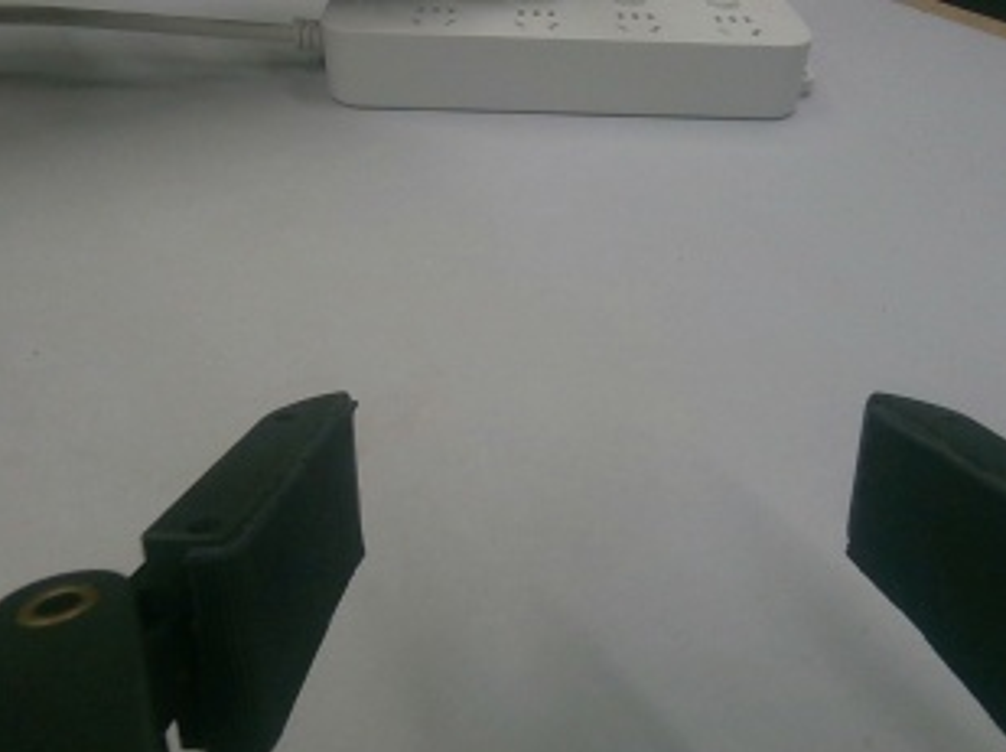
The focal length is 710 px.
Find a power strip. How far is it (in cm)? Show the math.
Pixel: (678, 56)
Edge pixels: (327, 58), (805, 58)
Span in the image = 805 - 327 = 478 px
True span ≈ 19.1 cm
Distance from the camera = focal length × true span / span in the image = 710 × 19.1 / 478 = 28.4 cm
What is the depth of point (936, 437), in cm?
8.4
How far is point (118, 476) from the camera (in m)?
0.159
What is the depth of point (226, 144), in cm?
26.8
